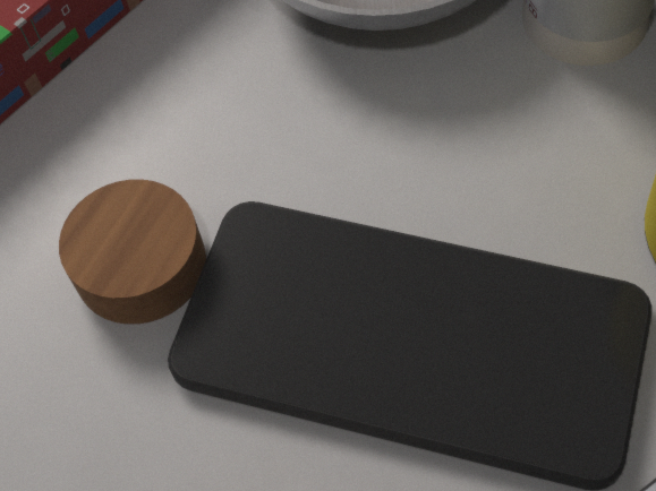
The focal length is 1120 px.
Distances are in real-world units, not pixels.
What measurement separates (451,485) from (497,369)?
0.140 ft

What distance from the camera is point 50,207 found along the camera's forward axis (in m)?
0.443

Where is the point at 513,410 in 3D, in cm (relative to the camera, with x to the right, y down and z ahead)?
(6.3, 5.6, 37.5)

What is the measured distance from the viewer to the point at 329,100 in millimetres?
458

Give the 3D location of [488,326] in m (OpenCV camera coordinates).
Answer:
(0.057, 0.028, 0.392)

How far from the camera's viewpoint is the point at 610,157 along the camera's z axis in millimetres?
433

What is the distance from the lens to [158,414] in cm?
39.5

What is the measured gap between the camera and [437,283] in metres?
0.402

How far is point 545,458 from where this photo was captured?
1.201 ft

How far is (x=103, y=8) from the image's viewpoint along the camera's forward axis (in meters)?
0.476

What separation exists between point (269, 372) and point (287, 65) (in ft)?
0.471

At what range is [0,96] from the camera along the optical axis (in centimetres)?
45.6

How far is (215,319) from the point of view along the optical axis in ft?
1.320

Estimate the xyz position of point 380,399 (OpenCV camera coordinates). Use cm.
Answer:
(1.8, 5.3, 38.1)
